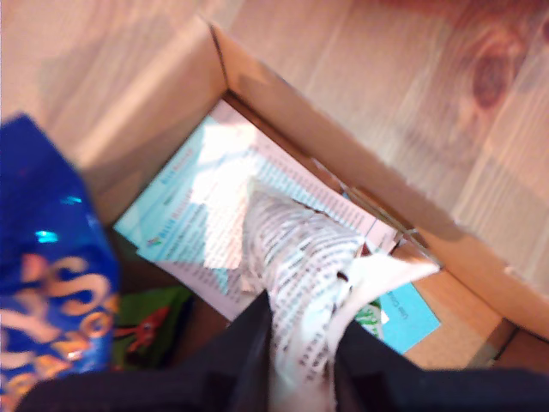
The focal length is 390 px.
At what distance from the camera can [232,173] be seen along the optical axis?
0.658 feet

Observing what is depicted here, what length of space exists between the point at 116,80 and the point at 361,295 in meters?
0.169

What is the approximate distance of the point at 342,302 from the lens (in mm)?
100

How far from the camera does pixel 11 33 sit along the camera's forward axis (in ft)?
0.647

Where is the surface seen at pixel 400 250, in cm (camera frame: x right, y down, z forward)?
(6.3, 2.1, 20.6)

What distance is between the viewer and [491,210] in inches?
8.23

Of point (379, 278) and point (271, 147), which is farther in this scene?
point (271, 147)

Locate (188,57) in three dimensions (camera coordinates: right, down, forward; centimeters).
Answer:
(-4.8, -7.9, 20.2)

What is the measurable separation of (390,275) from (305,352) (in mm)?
33

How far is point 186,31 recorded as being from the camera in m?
0.202

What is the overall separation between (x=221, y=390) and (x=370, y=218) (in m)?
0.153

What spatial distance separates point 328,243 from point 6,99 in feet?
0.610

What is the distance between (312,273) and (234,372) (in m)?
0.036

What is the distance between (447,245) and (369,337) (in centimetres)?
14.4

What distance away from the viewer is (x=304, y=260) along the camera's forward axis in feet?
0.359

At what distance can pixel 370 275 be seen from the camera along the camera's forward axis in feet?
0.349

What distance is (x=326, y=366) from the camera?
0.308 ft

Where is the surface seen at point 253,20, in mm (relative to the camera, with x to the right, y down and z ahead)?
(-14, -100, 204)

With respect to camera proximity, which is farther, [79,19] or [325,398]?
[79,19]

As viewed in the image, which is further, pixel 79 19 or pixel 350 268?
pixel 79 19

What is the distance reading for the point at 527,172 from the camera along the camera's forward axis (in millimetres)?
211
